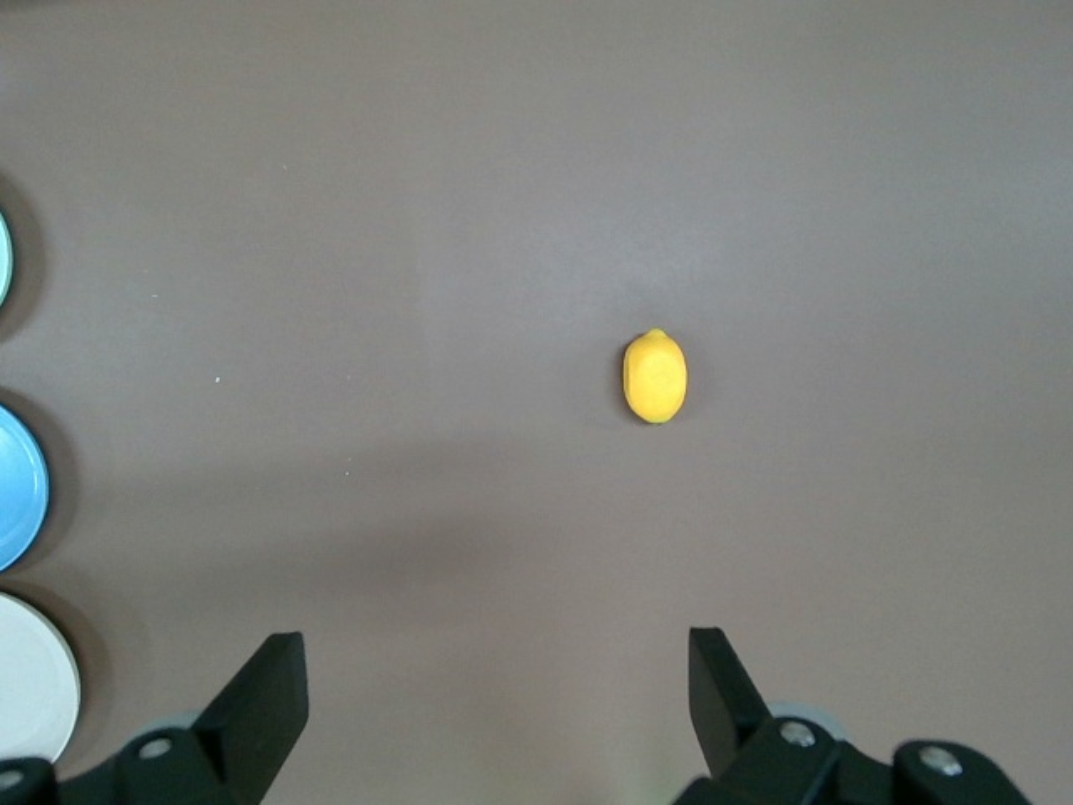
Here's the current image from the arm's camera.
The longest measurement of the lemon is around 9.0cm.
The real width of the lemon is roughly 6.0cm.
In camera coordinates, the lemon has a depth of 60.9cm.
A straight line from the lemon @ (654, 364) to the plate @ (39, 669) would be 68.9cm long.
